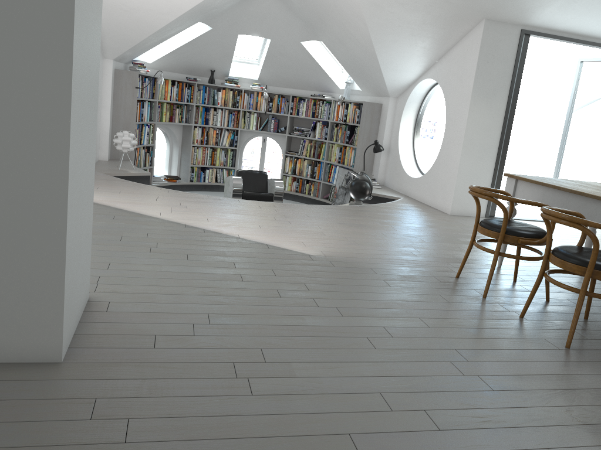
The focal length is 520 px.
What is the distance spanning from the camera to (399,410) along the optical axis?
2.07 m

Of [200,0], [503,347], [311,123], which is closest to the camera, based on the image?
[503,347]

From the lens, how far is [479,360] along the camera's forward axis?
8.55ft

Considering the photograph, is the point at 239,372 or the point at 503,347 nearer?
the point at 239,372

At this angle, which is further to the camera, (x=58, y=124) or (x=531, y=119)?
(x=531, y=119)

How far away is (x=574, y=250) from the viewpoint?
3102 mm

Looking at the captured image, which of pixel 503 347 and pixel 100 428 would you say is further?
pixel 503 347

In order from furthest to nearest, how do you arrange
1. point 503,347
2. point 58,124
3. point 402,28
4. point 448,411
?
point 402,28, point 503,347, point 448,411, point 58,124

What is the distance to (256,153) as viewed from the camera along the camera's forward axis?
34.8 metres

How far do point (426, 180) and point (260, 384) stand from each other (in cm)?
577

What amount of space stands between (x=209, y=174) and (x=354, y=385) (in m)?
8.32

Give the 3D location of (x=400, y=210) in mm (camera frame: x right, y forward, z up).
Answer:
(1283, 6671, -8)

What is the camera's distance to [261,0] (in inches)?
324

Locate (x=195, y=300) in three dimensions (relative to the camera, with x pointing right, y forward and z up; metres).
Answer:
(-0.59, 2.91, -0.51)

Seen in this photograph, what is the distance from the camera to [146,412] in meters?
1.85

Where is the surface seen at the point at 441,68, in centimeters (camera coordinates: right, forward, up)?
(196, 727, 197)

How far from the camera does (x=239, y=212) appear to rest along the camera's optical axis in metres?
5.35

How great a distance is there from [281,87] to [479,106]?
4.77m

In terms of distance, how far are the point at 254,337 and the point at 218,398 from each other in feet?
1.88

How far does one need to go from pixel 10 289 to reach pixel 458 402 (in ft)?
6.09

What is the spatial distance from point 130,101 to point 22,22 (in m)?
6.41

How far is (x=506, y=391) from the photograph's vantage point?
2319 millimetres

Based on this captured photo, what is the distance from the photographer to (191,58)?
9284 millimetres
